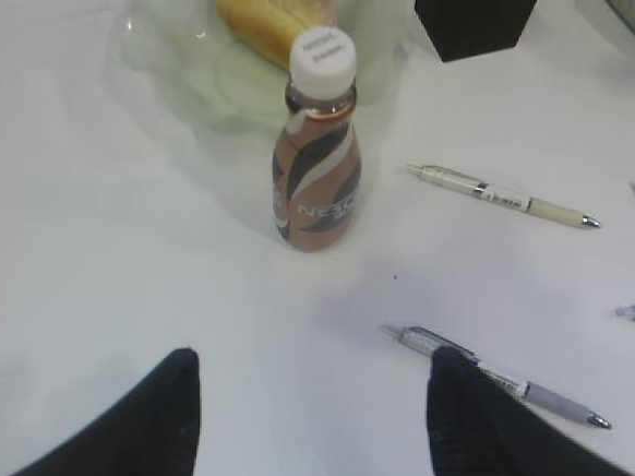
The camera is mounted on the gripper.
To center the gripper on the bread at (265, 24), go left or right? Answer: left
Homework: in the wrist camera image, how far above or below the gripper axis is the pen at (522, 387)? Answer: down: 13.5 centimetres
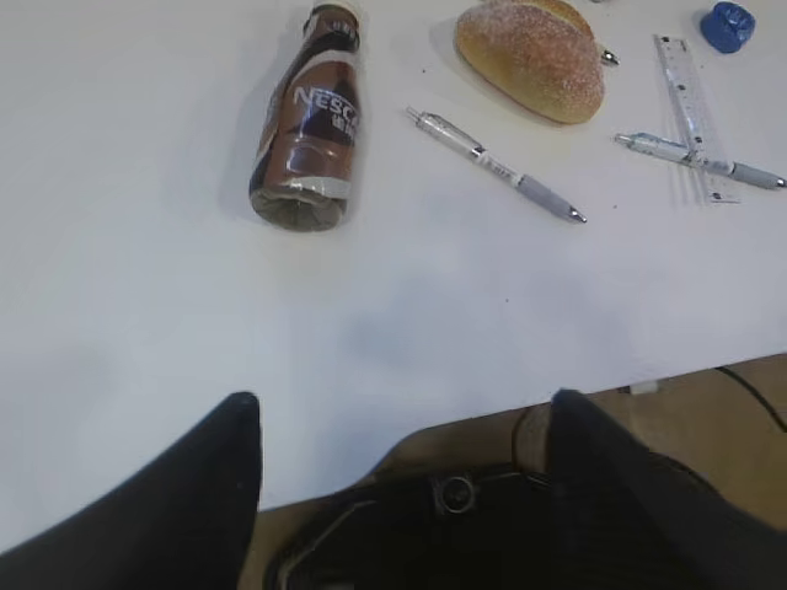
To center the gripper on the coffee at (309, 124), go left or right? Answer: left
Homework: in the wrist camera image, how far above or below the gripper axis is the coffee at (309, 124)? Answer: up: 2.9 centimetres
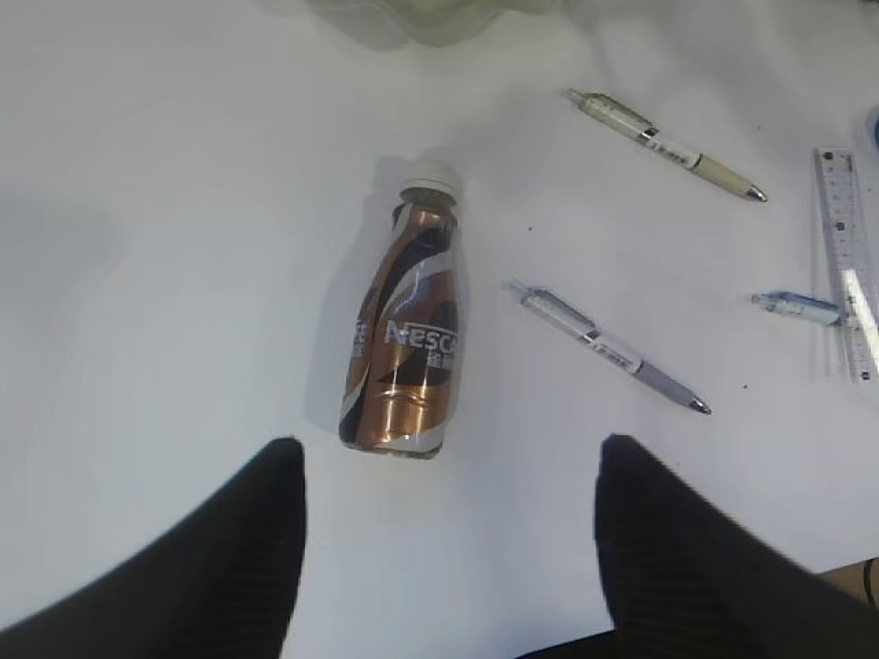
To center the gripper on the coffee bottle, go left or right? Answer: left
